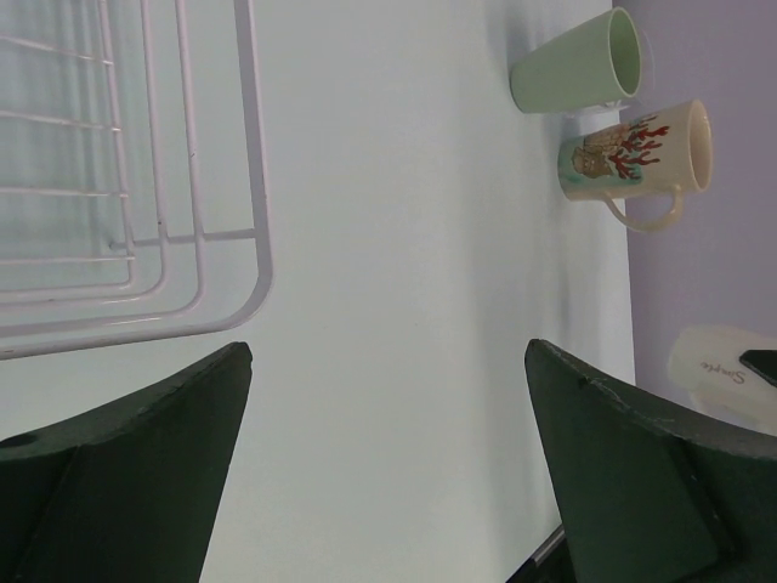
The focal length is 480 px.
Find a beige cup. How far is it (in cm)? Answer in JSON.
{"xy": [653, 154], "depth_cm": 47.3}
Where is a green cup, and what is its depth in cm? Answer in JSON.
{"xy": [589, 66], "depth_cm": 42.4}
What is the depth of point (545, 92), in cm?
46.3
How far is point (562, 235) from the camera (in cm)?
56.0
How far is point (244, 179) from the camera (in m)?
0.275
